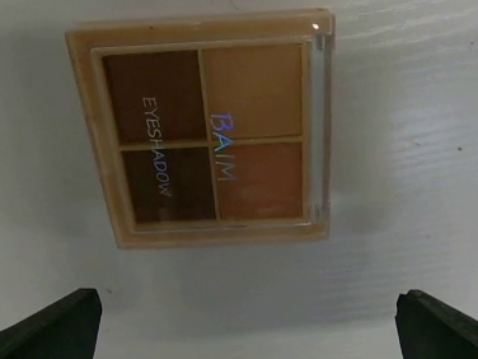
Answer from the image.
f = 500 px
- Depth reading at the eyeshadow palette?
- 0.137 m
